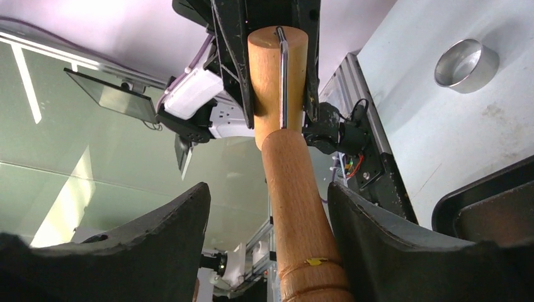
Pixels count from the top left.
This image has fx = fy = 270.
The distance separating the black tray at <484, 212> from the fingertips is 32.4 cm.
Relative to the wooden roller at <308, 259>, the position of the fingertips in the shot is higher.
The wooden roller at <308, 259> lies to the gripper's right.
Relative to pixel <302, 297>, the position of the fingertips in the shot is higher.
